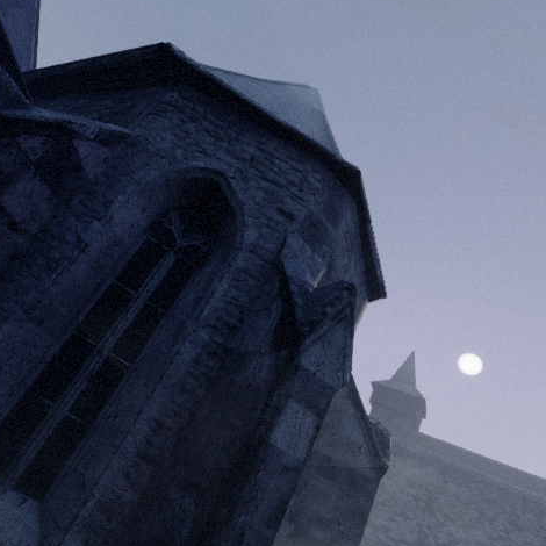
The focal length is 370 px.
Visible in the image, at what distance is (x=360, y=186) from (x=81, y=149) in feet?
11.1

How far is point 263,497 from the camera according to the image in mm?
2522

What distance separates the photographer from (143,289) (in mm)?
4038

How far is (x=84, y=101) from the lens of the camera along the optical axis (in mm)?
5465

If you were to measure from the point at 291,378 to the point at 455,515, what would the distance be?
17004mm

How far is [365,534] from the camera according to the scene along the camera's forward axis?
13828 mm

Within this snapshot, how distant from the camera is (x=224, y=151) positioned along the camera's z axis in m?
4.44

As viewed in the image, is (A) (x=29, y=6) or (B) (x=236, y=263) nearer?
(B) (x=236, y=263)

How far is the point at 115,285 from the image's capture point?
12.9 ft

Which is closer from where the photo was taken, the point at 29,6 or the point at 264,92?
the point at 264,92

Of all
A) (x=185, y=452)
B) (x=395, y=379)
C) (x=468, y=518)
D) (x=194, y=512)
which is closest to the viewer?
(x=194, y=512)

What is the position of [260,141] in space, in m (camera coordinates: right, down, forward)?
(-0.16, -1.66, 4.66)

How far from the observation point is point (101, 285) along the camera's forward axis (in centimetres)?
381

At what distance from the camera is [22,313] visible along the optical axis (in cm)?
317

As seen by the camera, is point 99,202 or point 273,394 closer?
point 273,394

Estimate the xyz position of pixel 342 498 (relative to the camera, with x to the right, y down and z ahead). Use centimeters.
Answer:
(94, 313, 526)

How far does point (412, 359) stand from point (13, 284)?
36491 millimetres

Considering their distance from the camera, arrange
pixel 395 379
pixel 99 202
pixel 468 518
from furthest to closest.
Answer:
pixel 395 379 > pixel 468 518 > pixel 99 202

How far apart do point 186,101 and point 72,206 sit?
196cm

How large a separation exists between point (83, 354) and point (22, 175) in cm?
177

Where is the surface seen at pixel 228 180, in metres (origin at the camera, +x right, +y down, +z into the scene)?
(-0.53, -1.08, 4.30)

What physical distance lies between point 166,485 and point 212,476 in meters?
0.53

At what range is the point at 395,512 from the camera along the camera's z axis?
15.1 meters
